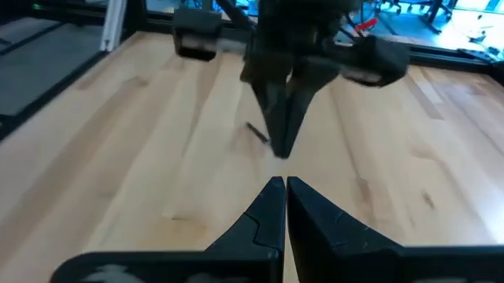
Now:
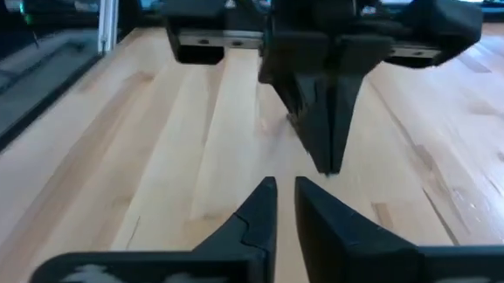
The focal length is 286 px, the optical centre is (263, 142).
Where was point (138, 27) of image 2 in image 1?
[140, 31]
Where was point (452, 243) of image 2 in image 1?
hidden
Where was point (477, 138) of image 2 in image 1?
[412, 178]
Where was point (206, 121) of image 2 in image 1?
[189, 133]
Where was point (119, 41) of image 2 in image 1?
[121, 42]
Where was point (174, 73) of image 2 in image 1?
[168, 82]
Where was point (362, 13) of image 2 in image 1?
moved
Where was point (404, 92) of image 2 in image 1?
[365, 128]
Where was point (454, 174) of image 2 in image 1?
[384, 207]
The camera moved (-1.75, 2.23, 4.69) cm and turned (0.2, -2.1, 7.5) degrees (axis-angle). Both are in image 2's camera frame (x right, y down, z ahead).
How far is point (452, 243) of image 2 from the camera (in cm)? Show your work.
Same point in image 1: hidden, so can't triangulate
Estimated depth ≈ 18.1 cm
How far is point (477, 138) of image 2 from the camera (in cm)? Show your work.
Same point in image 1: (412, 178)
Lens distortion: small
With the camera's turn undone = (412, 178) rotated by (-0.2, 2.1, -7.5) degrees = (429, 159)
Disparity in x = 429 - 477 = -48 px
Pixels from centre = 429 - 263 = 166 px
Depth = (focal length * move right - pixels from centre * move ahead) / disparity = (286 * (-1.75) - 166 * 4.69) / (-48) = (-500.5 - 778.54) / (-48) = -1279.04 / (-48) = 26.6 cm
